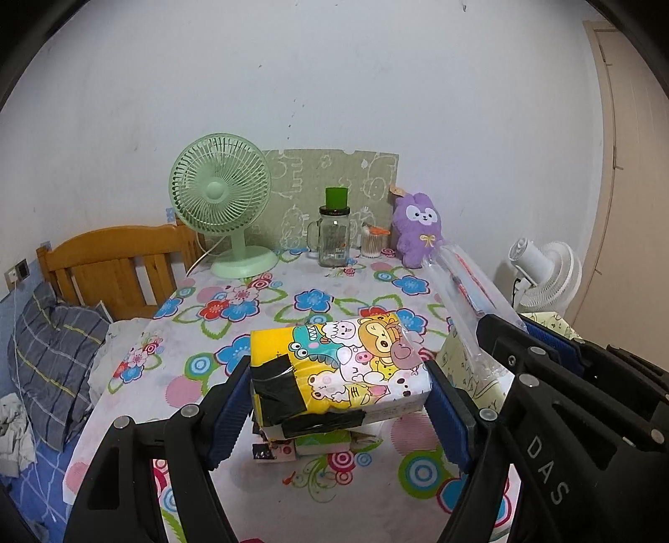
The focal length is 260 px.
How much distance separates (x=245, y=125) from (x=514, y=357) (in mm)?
735

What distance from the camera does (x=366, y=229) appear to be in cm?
66.6

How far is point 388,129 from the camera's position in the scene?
594mm

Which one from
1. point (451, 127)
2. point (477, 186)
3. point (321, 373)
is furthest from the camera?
point (477, 186)

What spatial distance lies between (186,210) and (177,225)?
0.777ft

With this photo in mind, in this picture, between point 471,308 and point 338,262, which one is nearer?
point 471,308

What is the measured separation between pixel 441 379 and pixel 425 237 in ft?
1.89

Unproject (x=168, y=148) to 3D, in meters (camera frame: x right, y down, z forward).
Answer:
(-0.485, -0.413, 0.538)

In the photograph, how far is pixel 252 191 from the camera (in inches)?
17.68

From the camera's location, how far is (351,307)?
0.47m

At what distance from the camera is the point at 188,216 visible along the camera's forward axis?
45.3 cm

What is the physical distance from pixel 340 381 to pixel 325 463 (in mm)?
179

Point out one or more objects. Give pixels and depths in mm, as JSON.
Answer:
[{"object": "cartoon-printed tissue pack", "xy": [340, 367], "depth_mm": 106}, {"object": "bench", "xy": [122, 242], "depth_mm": 611}]

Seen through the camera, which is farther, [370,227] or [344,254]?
[370,227]

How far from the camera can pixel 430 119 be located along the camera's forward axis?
57.9cm

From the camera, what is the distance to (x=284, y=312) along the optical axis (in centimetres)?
45.1

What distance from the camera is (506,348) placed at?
0.09 meters

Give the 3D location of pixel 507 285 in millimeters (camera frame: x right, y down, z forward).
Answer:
(689, -27, 878)
